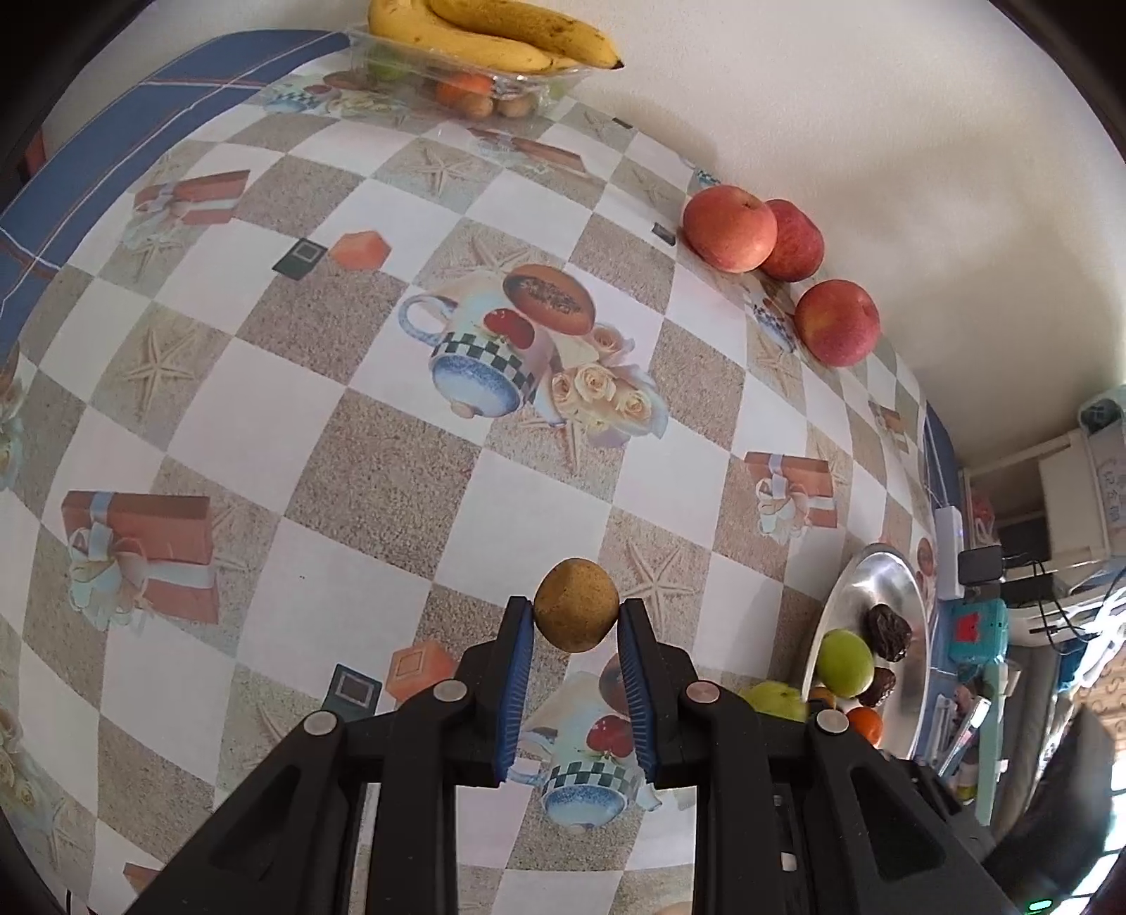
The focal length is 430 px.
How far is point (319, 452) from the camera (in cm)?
15.2
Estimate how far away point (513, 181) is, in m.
0.220
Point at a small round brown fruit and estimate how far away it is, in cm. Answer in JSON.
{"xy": [578, 614], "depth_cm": 11.2}
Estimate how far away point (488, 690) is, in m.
0.077
